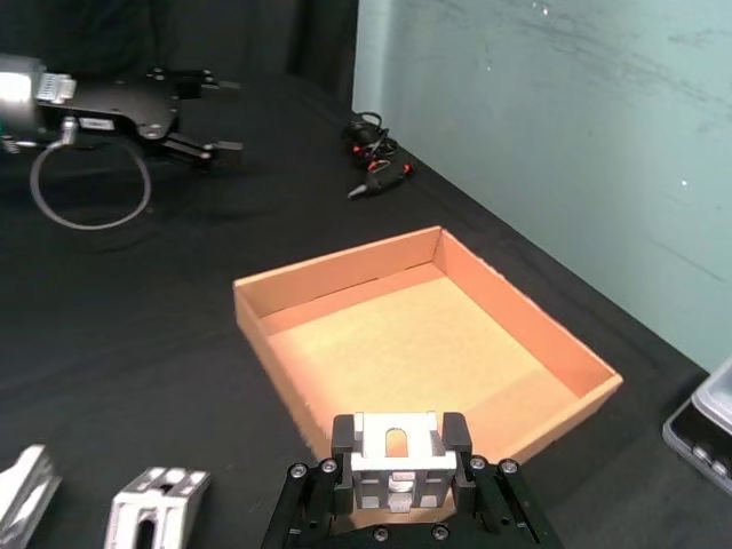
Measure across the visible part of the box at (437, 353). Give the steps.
Actual span ≈ 21.3 cm
Endpoints: (280, 396), (556, 322)
Apparent span = √((556 - 280)² + (396 - 322)²) = 286 px
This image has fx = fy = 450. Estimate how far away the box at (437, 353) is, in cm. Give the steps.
Distance from the camera = focal length · actual span / apparent span = 450 · 21.3 / 286 = 33.5 cm
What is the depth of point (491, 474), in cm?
13.9
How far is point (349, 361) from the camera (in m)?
0.333
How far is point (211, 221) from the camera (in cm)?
44.6
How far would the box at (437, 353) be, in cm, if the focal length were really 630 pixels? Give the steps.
Distance from the camera = focal length · actual span / apparent span = 630 · 21.3 / 286 = 46.9 cm
